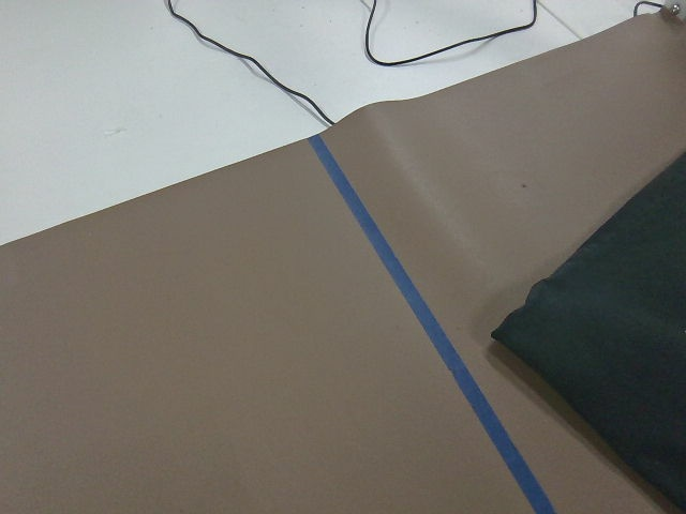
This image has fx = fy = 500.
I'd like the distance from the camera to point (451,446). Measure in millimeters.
278 millimeters

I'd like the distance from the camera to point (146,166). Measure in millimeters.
520 millimeters

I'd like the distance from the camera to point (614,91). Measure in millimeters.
421 millimeters

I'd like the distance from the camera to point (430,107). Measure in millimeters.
413 millimeters

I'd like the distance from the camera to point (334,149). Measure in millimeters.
390 millimeters

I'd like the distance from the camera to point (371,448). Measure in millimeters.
278 millimeters

